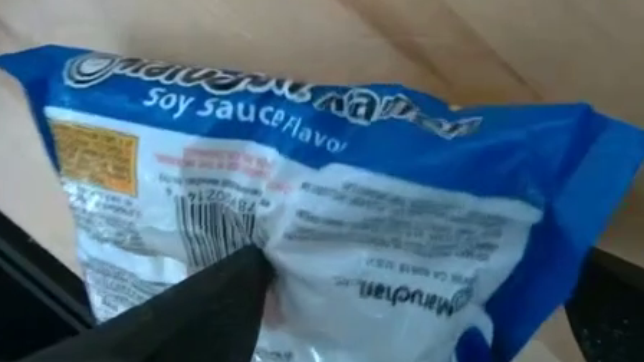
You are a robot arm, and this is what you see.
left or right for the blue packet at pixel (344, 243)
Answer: Left.
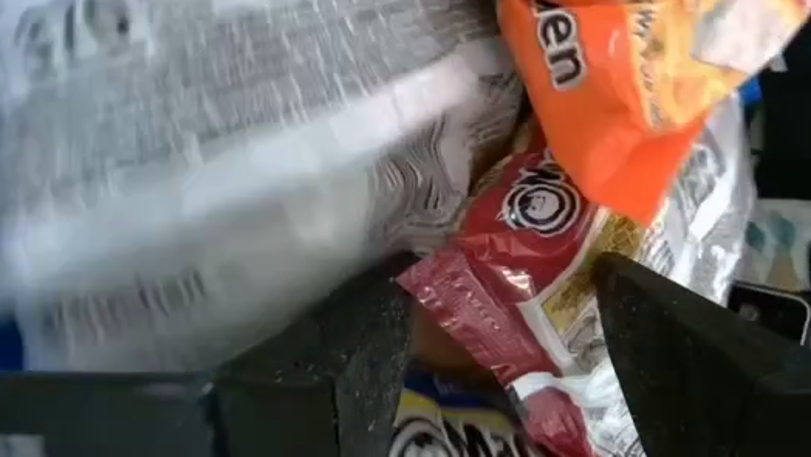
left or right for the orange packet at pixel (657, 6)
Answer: Right.
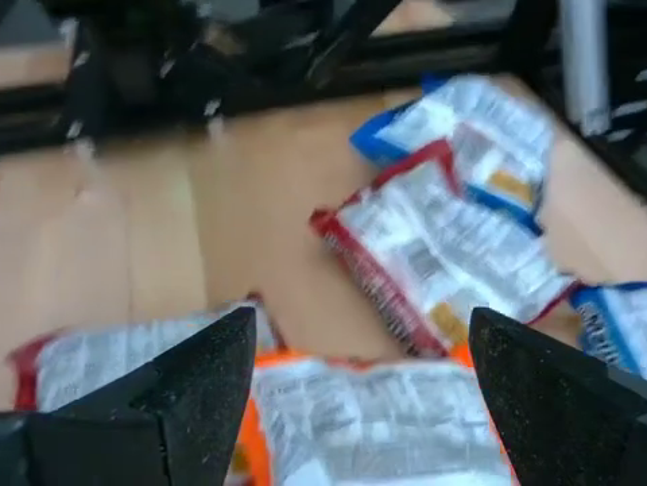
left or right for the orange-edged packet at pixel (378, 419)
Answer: Right.
